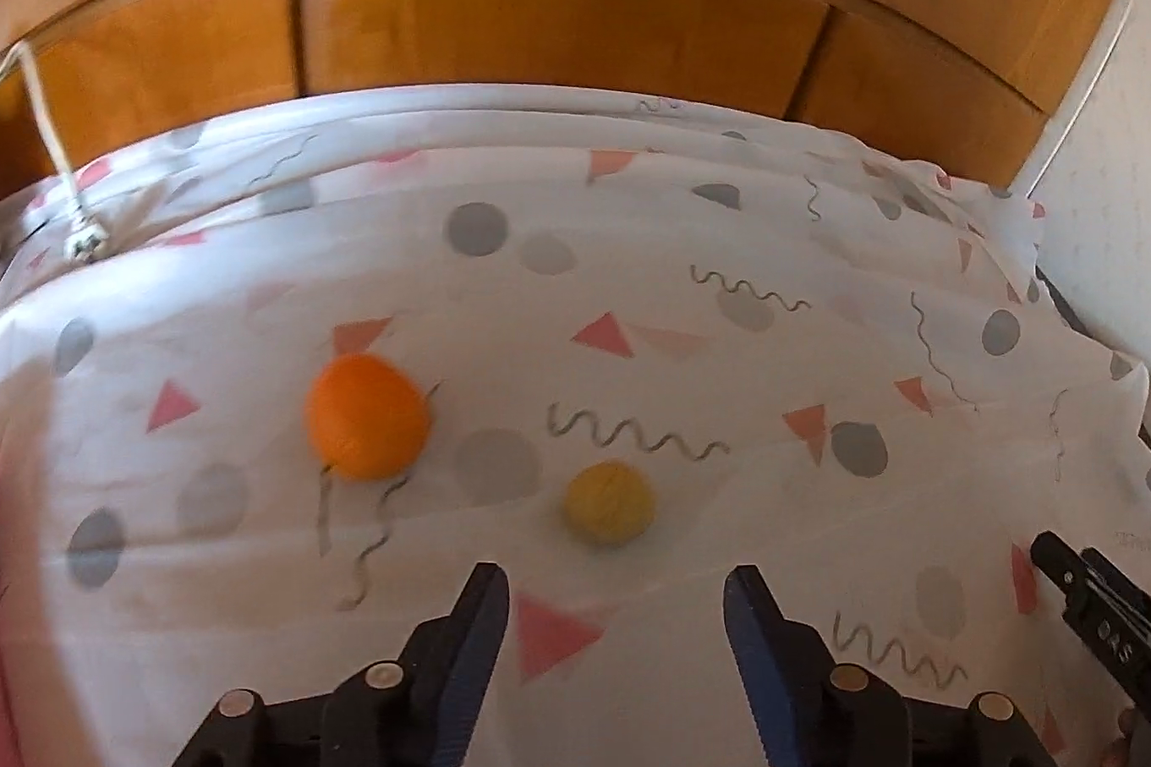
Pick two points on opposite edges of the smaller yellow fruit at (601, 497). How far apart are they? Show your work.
Real size ~ 2.6 cm
Edge pixels: (577, 473), (639, 535)
Size in the image = sqrt((639 - 577)**2 + (535 - 473)**2) = 88 px
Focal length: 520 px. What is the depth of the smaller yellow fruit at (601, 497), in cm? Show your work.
Depth = focal length * real size / size in the image = 520 * 2.6 / 88 = 15.4 cm
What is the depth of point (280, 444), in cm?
15.2
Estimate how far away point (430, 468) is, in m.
0.163
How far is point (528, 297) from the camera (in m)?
0.215
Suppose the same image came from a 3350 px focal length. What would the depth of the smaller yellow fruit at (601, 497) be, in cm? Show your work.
Depth = focal length * real size / size in the image = 3350 * 2.6 / 88 = 99.0 cm
